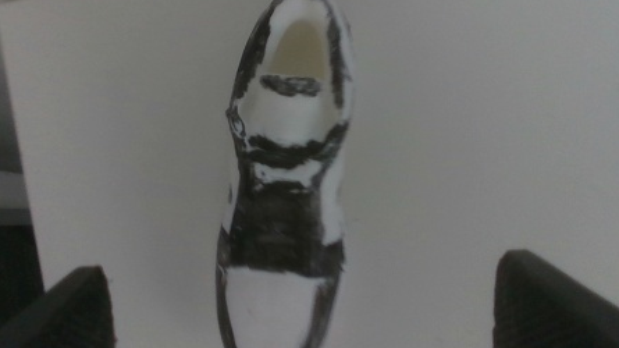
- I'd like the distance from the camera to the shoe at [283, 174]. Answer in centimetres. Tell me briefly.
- The depth is 25.1 cm.
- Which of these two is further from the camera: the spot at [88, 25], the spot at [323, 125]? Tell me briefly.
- Looks like the spot at [88, 25].
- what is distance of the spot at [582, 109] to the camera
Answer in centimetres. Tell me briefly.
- About 30.5 cm.
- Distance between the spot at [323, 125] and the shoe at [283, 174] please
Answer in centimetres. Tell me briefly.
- Roughly 2.5 cm in a straight line.
